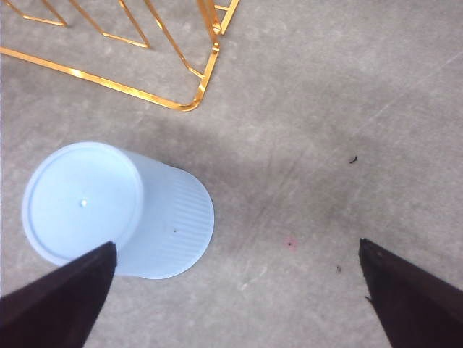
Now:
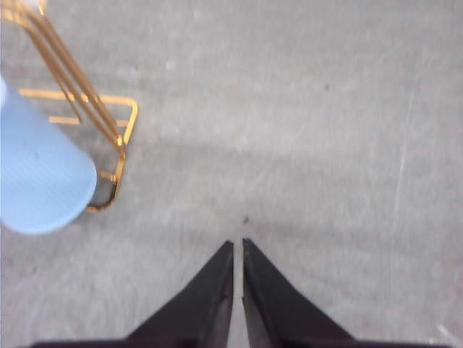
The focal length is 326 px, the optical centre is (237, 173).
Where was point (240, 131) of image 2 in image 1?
[369, 42]
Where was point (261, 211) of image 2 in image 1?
[375, 153]
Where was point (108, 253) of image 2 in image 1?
[185, 162]
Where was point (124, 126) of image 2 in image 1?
[224, 9]
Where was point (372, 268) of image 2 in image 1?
out of view
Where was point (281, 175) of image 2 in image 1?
[412, 113]
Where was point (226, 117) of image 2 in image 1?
[354, 19]
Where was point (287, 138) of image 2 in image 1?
[432, 64]
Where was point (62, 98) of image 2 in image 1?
out of view
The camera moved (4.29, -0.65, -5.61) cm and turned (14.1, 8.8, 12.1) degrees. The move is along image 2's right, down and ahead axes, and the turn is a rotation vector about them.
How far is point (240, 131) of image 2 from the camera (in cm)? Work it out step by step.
In image 1: (369, 42)
Lens distortion: small
Without the rotation = (369, 42) rotated by (-14.1, -8.8, -12.1) degrees = (288, 115)
Parallax in x = 288 − 240 = 48 px
Pixels from centre = 288 − 237 = 51 px
Depth = (focal length × move right − pixels from centre × move ahead) / parallax = (326 × 4.29 − 51 × (-5.61)) / 48 = (1398.54 − (-286.11)) / 48 = 1684.65 / 48 = 35.1 cm
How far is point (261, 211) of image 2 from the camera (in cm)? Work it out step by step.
In image 1: (375, 153)
Lens distortion: small
Without the rotation = (375, 153) rotated by (-14.1, -8.8, -12.1) degrees = (321, 210)
Parallax in x = 321 − 261 = 60 px
Pixels from centre = 321 − 237 = 84 px
Depth = (focal length × move right − pixels from centre × move ahead) / parallax = (326 × 4.29 − 84 × (-5.61)) / 60 = (1398.54 − (-471.24)) / 60 = 1869.78 / 60 = 31.2 cm
